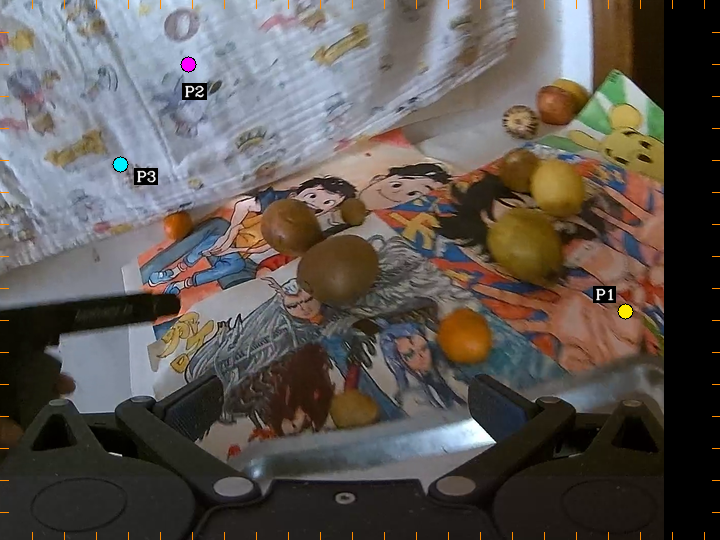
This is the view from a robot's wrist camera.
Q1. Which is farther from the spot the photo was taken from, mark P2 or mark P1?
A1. mark P2

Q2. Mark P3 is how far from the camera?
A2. 35.1 centimetres

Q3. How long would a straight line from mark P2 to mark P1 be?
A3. 44.5 centimetres

